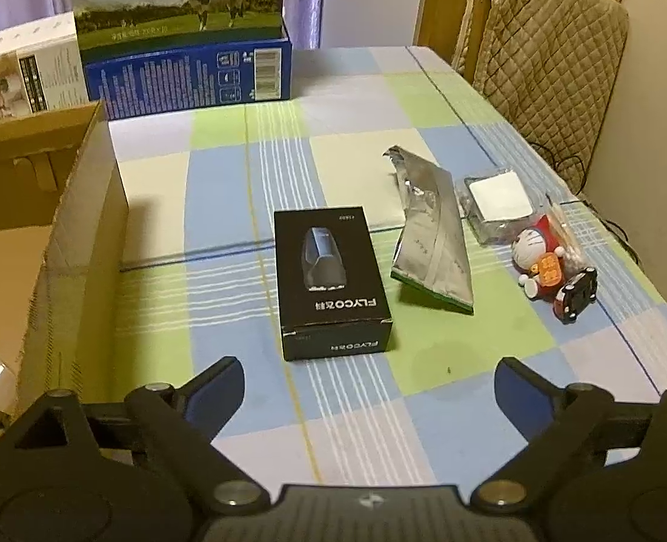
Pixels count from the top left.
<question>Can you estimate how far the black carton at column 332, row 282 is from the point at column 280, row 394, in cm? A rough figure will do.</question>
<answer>9 cm</answer>
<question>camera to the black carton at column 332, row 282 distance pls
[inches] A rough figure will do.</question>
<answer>13 in</answer>
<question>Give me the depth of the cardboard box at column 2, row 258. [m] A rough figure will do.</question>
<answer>0.38 m</answer>
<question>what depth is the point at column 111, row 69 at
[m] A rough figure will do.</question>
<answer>0.49 m</answer>
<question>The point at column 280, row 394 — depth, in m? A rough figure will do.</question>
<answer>0.32 m</answer>
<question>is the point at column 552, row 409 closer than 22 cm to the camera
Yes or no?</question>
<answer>Yes</answer>
